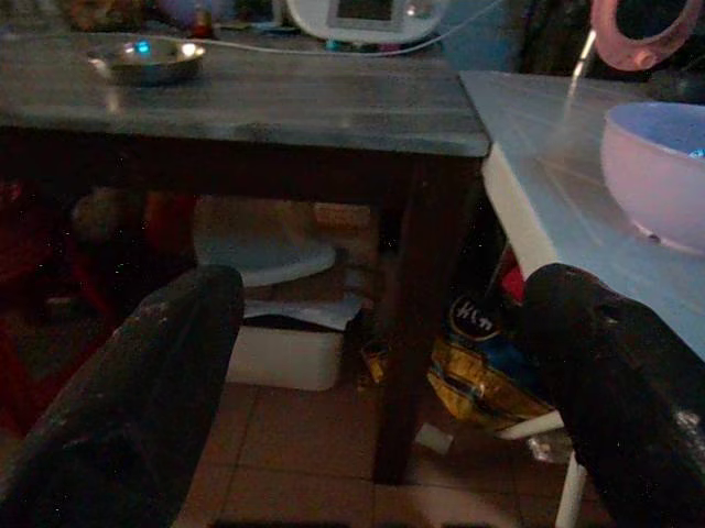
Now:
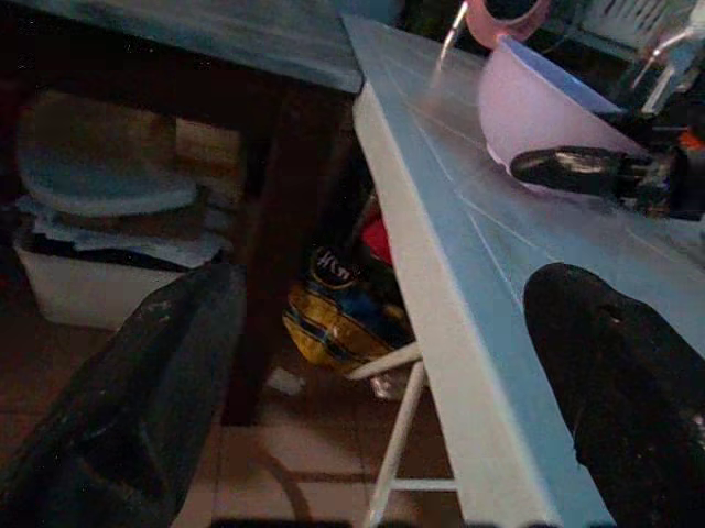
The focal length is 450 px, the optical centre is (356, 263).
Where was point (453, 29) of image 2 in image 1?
[581, 59]
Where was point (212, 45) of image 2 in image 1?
[343, 138]
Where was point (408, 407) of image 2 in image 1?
[574, 477]
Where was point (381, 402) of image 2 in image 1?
[540, 464]
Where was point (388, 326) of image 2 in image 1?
[539, 378]
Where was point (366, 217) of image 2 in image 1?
[503, 264]
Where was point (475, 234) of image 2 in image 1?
hidden
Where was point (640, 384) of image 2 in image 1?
on the gripper
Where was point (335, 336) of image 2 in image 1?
[482, 391]
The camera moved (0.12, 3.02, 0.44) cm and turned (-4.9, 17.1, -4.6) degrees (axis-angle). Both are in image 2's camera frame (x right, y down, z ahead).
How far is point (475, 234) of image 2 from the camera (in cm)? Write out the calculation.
Same point in image 1: hidden, so can't triangulate
Depth by eye ≈ 23.7 cm
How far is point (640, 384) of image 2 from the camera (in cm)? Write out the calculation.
Same point in image 1: it moves with the camera, so can't triangulate
Depth by eye ≈ 6.3 cm
